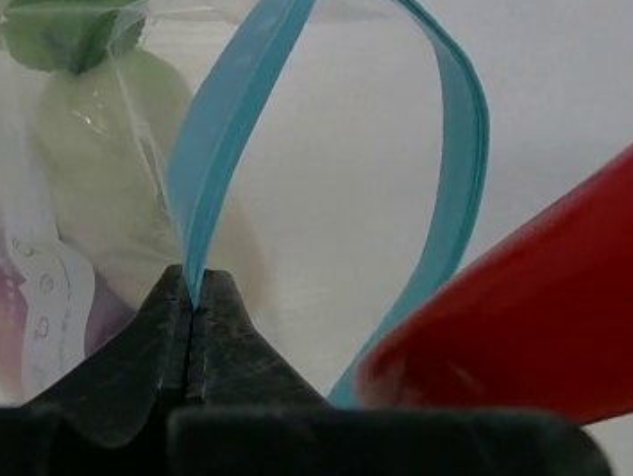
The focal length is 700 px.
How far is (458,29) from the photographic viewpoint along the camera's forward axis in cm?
38.6

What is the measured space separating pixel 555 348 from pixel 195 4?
25.0 centimetres

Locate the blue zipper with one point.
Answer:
[226,124]

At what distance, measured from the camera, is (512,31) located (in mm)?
405

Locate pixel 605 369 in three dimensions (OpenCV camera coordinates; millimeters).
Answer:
(40, 18, 105)

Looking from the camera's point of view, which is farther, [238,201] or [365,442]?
[238,201]

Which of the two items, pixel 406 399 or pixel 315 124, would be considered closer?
pixel 406 399

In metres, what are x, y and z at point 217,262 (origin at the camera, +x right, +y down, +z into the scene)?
(-0.048, 0.012, 0.337)

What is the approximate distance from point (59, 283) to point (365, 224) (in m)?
0.174

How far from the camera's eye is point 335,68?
353 mm

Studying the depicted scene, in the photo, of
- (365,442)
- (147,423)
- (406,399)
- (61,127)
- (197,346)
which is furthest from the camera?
(61,127)

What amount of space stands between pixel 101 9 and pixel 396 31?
16.0cm

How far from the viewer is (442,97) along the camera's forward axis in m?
0.387

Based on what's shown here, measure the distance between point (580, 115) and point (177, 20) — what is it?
259 mm

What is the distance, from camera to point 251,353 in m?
0.096

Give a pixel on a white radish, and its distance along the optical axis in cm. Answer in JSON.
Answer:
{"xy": [106, 160], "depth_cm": 25.7}

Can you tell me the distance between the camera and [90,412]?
0.074 metres

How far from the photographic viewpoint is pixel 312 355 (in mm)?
371

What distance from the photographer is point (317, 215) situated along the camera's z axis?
36.1 cm
